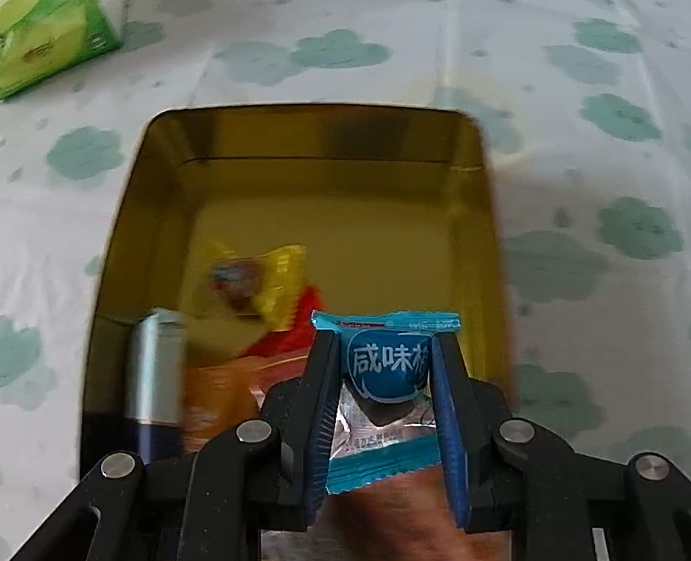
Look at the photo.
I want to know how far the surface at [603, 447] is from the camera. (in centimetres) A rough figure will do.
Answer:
The depth is 20 centimetres.
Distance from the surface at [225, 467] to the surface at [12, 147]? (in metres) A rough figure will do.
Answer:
Somewhere around 0.35 metres.
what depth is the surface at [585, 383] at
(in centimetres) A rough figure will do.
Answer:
It's 21 centimetres away.
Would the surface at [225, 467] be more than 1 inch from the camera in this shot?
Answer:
Yes.
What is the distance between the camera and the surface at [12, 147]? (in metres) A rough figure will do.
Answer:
It's 0.28 metres away.
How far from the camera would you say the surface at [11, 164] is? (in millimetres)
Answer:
That's 272 millimetres.
